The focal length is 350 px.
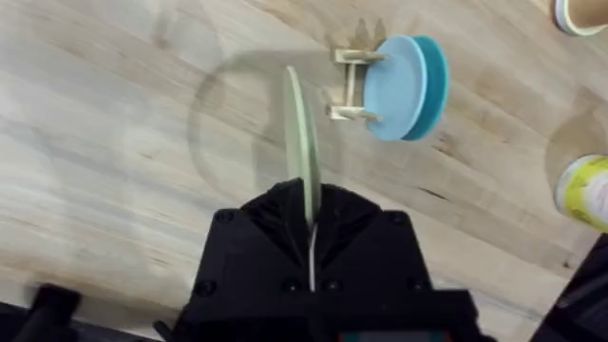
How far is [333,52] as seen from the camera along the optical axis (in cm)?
42.3

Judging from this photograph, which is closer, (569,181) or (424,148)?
(424,148)

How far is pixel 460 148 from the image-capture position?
1.627 feet

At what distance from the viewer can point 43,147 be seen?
386 millimetres

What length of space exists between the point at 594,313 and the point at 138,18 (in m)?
1.504

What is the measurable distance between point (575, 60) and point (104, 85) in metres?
0.620

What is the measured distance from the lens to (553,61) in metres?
0.490

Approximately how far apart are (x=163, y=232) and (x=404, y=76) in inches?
13.46

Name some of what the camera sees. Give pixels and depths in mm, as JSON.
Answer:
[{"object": "light blue plate", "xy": [394, 85], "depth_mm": 380}]

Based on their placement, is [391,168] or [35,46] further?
[391,168]

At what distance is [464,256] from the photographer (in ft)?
1.797

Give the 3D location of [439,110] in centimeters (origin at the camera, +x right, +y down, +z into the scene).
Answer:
(13.0, -5.5, 34.4)

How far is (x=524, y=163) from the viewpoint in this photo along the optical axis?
20.71 inches

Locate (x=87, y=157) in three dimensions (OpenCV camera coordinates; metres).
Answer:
(-0.252, -0.010, 0.397)

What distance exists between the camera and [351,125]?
0.452 m

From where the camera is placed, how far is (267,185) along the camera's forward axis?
1.478 ft

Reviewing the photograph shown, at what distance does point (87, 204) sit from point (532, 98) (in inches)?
23.89

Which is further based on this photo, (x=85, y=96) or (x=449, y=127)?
(x=449, y=127)
